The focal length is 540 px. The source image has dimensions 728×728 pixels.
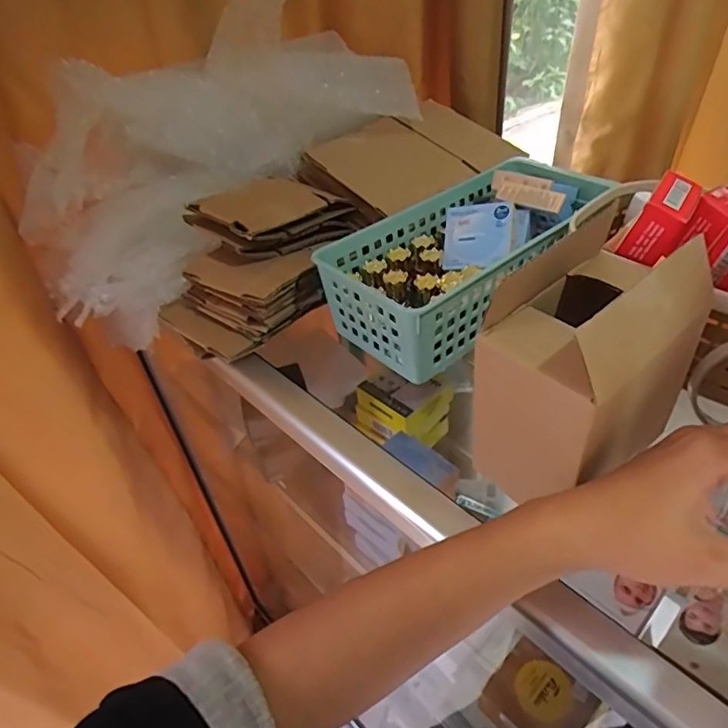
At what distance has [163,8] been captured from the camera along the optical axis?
58.1cm

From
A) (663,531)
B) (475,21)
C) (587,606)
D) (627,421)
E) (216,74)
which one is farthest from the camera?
(475,21)

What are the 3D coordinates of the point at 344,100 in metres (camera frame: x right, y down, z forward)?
(-0.021, -0.292, 0.601)

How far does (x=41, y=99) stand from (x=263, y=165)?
247 millimetres

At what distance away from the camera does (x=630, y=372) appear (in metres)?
0.28

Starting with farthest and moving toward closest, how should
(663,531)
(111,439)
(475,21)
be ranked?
(111,439) → (475,21) → (663,531)

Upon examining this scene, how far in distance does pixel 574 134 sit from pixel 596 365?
0.94 m

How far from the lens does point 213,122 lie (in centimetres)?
59.1

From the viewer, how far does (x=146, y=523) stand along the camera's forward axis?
2.844ft

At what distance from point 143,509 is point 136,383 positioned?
0.685 feet

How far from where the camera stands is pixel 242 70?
586mm

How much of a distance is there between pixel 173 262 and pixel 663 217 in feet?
1.46

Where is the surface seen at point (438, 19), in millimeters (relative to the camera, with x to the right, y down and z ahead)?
(102, -470, 735)

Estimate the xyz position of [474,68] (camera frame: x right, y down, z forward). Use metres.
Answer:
(0.148, -0.394, 0.716)

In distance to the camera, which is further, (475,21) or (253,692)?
(475,21)

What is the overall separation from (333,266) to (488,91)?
42.9 cm

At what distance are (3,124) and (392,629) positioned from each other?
1.994 ft

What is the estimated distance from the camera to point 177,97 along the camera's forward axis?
1.959 ft

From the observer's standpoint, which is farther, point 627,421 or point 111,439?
point 111,439

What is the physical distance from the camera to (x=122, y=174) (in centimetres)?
63.3

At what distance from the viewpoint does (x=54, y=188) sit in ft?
1.67

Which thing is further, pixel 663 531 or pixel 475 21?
pixel 475 21

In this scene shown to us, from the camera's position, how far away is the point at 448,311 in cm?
42.9
